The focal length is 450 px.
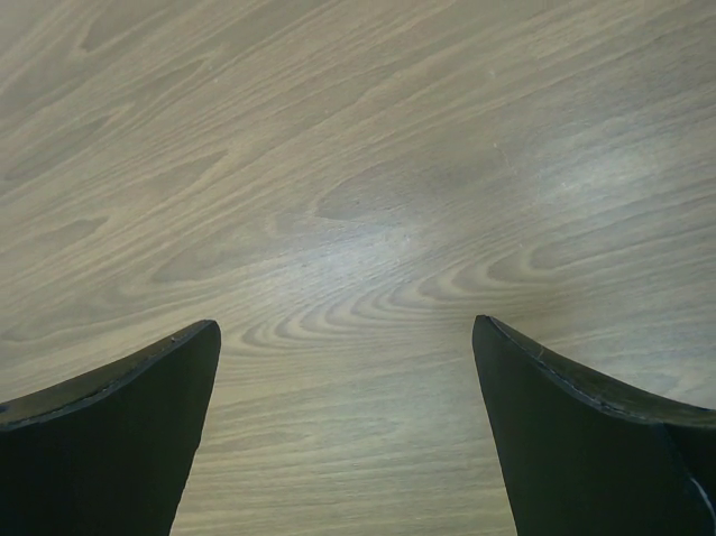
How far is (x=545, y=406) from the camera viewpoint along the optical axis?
0.092m

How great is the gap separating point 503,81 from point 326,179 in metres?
0.119

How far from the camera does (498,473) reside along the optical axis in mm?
249

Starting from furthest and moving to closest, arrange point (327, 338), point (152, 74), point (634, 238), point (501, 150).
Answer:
1. point (152, 74)
2. point (327, 338)
3. point (501, 150)
4. point (634, 238)

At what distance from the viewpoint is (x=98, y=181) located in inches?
14.54

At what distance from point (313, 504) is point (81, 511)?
0.824 feet

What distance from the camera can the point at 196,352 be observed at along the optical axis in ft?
0.420

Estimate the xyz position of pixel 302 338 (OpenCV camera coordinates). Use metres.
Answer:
(-0.037, 0.047, 0.297)

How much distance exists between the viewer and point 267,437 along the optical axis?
311mm

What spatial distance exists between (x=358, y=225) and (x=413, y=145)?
0.193ft

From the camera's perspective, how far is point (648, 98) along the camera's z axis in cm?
21.6

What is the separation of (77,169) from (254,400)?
253mm

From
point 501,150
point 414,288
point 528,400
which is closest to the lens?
point 528,400

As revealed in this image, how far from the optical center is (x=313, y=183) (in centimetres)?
29.1

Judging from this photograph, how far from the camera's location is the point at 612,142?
223 millimetres

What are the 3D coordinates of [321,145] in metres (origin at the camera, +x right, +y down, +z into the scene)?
(-0.024, -0.079, 0.288)

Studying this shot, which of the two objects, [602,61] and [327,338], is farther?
[327,338]

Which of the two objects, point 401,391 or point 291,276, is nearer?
point 401,391

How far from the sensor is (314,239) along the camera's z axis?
0.956ft

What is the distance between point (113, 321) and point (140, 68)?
205 millimetres

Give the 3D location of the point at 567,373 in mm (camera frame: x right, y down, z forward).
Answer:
(44, 22, 92)

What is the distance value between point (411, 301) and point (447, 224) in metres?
0.050

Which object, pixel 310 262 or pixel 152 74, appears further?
pixel 152 74
